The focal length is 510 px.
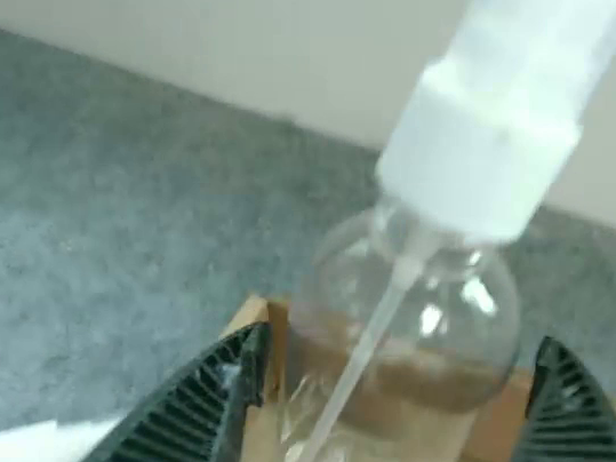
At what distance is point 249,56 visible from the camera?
0.331m

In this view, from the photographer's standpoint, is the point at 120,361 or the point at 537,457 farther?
the point at 120,361

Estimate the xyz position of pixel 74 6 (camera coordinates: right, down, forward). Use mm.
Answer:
(-167, -161, 378)

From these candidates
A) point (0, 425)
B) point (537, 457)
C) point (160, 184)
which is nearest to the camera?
point (537, 457)

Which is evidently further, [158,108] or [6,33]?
[6,33]

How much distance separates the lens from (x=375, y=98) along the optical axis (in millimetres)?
305

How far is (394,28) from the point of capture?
280 millimetres

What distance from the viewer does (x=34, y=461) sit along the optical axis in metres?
0.129

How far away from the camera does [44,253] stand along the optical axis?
0.715ft

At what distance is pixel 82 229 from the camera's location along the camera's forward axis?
0.760 feet

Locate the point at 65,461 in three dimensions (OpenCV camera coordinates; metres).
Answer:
(-0.061, 0.058, 0.131)

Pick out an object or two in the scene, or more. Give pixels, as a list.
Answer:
- clear bottle (406, 317)

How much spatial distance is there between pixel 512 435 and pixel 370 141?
0.208 metres

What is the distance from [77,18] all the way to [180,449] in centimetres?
38.1

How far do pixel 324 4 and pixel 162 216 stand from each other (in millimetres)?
151

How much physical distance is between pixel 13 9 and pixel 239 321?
1.289 feet

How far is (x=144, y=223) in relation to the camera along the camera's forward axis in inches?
9.41

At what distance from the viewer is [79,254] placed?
21.9cm
